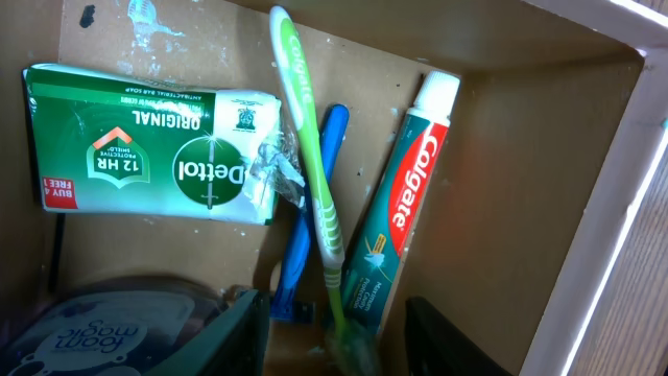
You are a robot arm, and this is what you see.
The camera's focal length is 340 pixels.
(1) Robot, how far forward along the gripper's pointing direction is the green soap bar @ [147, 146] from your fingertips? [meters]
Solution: 0.049 m in the pointing direction.
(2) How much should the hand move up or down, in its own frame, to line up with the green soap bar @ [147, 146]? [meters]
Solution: For the arm to point straight at the green soap bar @ [147, 146], its up/down shift in the end effector's frame is 0.031 m up.
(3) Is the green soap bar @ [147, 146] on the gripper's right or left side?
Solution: Left, I think.
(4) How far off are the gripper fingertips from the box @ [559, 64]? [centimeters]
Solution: The fingertips are 11.3 cm from the box @ [559, 64].
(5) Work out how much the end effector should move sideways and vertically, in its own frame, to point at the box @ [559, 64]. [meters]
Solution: To center the box @ [559, 64] on the tool axis, the gripper moves 0.079 m right and 0.060 m up.
